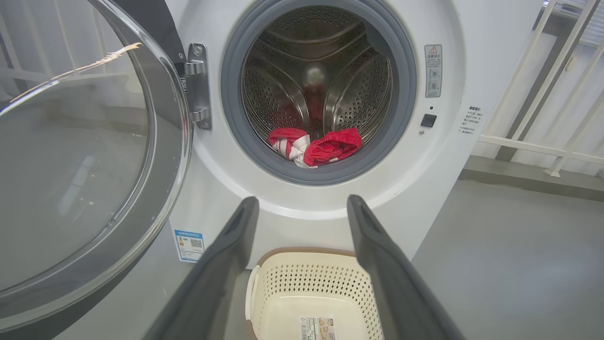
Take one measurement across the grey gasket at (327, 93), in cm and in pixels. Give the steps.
True size ≈ 33.3 cm
Endpoints: (221, 93), (415, 93)
Size in the image = 415 - 221 = 194 px
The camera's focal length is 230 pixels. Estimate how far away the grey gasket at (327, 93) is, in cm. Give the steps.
Depth = focal length × true size / size in the image = 230 × 33.3 / 194 = 39.5 cm
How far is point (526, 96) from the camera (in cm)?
123.1
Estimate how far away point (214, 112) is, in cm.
41.4
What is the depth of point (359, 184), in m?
0.48
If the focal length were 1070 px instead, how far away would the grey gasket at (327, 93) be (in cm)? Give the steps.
Depth = focal length × true size / size in the image = 1070 × 33.3 / 194 = 183.7 cm
